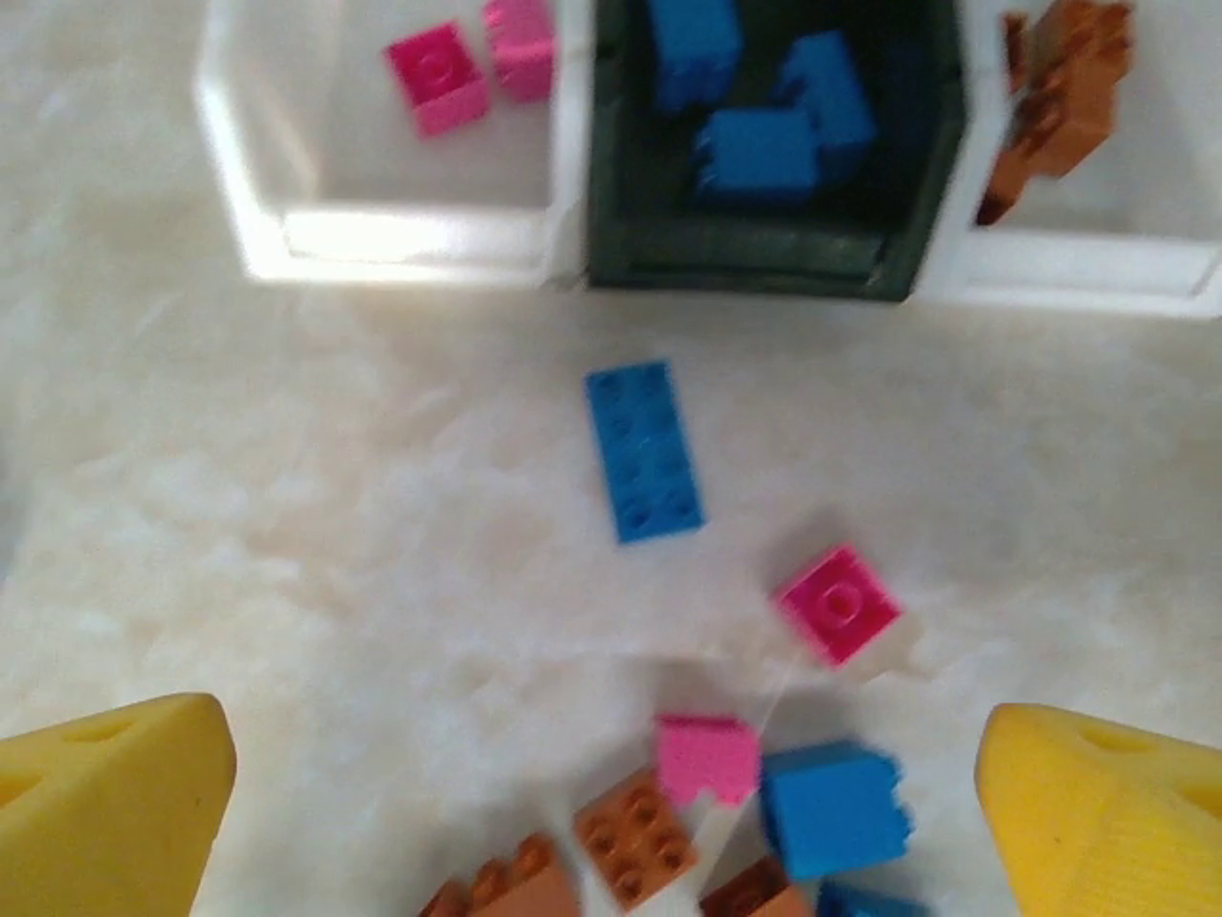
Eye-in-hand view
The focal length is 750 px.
sensor-to-orange-brown lego at (x=631, y=831) distance ... 245mm
the blue brick at (x=646, y=467) tip-to-tip length ... 62mm
required jaw opening for the blue brick at (x=646, y=467) ... 30mm
the blue brick at (x=646, y=467) range from camera ... 271mm
